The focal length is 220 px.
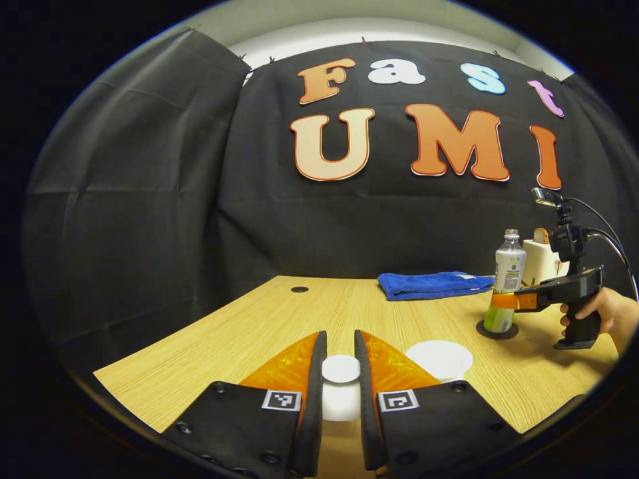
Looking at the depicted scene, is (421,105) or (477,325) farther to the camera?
(421,105)

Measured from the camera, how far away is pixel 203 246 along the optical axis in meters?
0.667

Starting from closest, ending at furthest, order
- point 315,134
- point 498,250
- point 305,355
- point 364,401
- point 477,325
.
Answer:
1. point 364,401
2. point 305,355
3. point 498,250
4. point 477,325
5. point 315,134

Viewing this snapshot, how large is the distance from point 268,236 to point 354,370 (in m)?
0.778

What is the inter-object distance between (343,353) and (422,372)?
0.890ft

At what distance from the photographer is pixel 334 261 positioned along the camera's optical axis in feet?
2.527

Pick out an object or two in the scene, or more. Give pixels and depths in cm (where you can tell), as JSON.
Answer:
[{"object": "open teacup", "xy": [440, 359]}, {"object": "wooden bench", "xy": [284, 319], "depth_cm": 45.4}, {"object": "water bottle", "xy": [507, 279]}, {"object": "dark coaster", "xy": [510, 332]}, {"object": "white teacup lid", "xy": [341, 372], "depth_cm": 9.3}]

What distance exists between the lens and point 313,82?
72.2 centimetres

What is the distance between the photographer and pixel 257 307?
1.673ft

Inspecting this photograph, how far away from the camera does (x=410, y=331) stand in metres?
0.371

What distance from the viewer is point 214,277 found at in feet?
2.388

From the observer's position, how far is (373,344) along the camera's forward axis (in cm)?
11.9

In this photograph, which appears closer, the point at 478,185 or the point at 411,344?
the point at 411,344

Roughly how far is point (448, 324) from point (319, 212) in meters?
0.579

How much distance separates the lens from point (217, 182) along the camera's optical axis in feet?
2.595

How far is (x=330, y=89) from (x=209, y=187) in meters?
0.682

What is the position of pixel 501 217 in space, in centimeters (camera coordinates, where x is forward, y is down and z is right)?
(54.2, -9.2, 63.4)

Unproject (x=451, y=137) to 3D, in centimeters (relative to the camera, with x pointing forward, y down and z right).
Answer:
(56.2, -41.4, 45.5)
